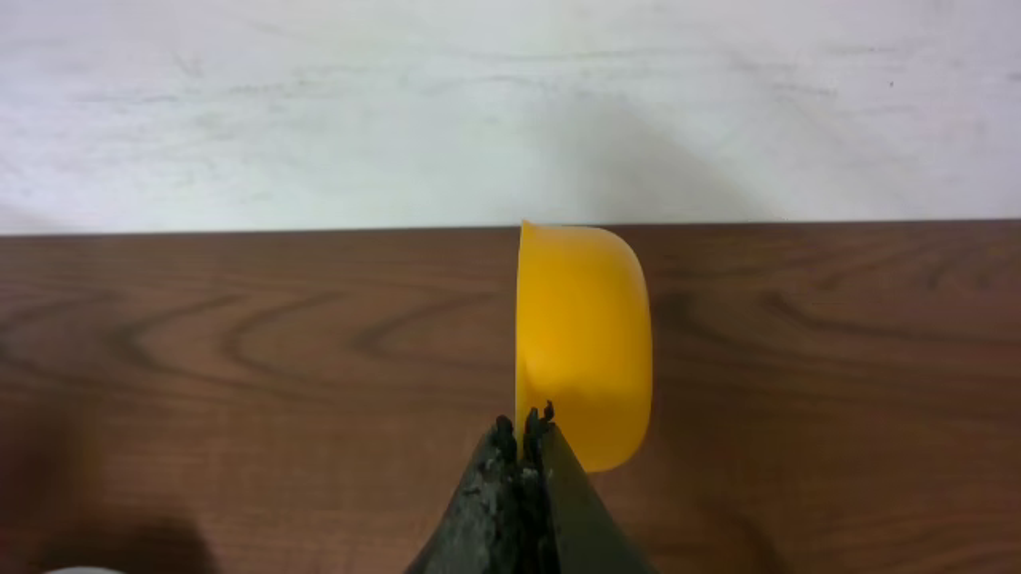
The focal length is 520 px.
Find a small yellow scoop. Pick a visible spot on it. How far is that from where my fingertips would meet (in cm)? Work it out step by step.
Where the fingertips would meet: pixel (504, 474), depth ≈ 9.5 cm
Small yellow scoop: pixel (583, 297), depth ≈ 11.2 cm
Ahead = object depth - fingertip depth = 11.2 - 9.5 = 1.7 cm
Right of the fingertips ≈ 1.7 cm
Down from the fingertips ≈ -3.2 cm
Distance = sqrt(ahead^2 + right^2 + down^2) = sqrt(1.7^2 + 1.7^2 + (-3.2)^2) = 4.0 cm
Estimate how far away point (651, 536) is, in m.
0.303
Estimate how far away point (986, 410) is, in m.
0.328
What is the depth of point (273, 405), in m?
0.367
